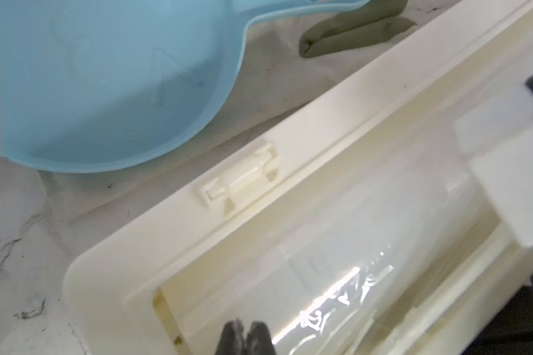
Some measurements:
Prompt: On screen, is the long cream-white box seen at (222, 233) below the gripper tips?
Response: no

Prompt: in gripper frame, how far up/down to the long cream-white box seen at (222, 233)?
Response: up 2.1 centimeters

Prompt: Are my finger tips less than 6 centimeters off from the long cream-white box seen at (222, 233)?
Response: yes

